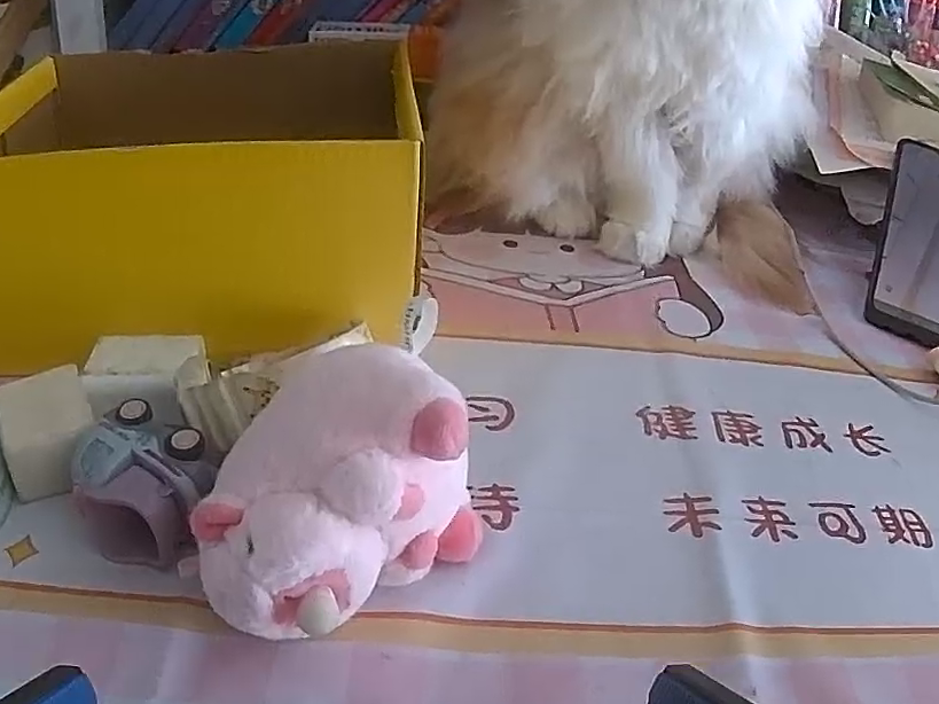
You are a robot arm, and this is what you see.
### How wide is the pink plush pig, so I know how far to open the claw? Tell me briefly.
3.8 inches

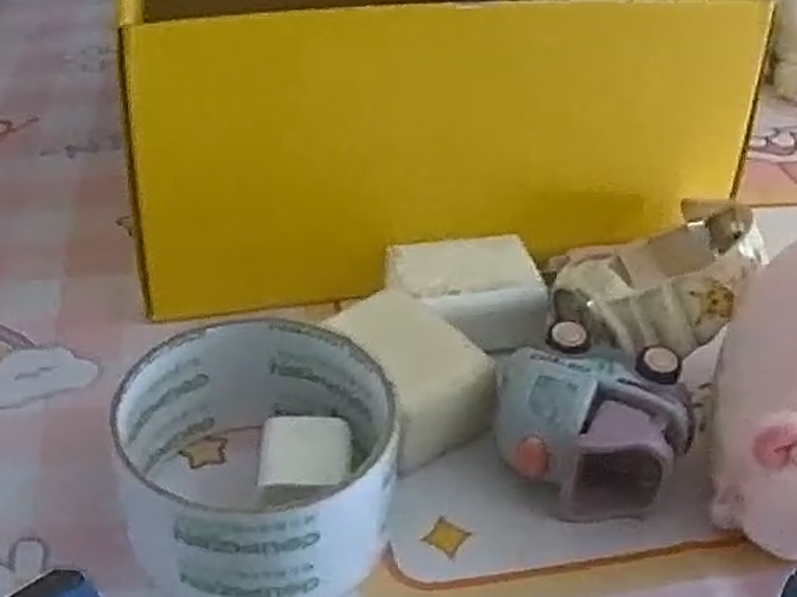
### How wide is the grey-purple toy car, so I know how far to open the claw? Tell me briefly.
2.3 inches

